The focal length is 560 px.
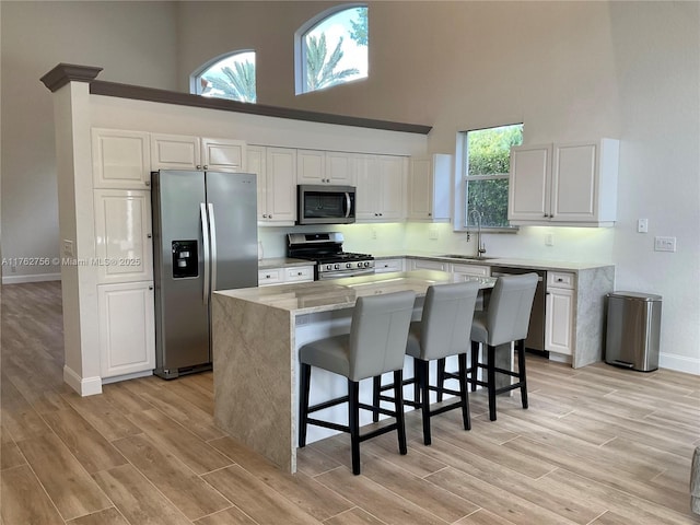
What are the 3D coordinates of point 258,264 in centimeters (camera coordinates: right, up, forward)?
(-88, -2, 543)

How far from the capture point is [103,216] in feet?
14.7

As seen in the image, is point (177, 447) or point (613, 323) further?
point (613, 323)

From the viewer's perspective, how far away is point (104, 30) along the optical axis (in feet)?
34.8

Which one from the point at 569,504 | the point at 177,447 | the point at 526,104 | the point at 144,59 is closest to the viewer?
the point at 569,504

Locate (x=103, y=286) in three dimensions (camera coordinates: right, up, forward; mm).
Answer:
(-1992, -190, 4539)

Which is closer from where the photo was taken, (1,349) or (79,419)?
(79,419)

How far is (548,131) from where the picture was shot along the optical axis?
5.91 meters

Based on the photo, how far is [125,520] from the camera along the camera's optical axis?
265 cm

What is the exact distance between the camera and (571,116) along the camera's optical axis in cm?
570

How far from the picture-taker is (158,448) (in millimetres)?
3441

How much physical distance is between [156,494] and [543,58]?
5405 mm

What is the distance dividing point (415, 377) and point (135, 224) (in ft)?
8.57

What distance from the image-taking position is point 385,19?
298 inches

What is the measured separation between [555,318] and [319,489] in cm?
322

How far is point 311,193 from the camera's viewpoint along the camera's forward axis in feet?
20.3

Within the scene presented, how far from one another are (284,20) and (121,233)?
227 inches

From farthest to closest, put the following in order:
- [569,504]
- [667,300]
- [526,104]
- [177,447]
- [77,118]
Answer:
[526,104]
[667,300]
[77,118]
[177,447]
[569,504]

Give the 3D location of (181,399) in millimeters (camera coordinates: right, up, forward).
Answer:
(-1297, -1053, 4312)

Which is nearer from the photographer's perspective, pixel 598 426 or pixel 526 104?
pixel 598 426

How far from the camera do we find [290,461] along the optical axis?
3.10 metres

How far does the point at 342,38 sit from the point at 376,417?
631 centimetres

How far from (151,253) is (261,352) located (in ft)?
6.62
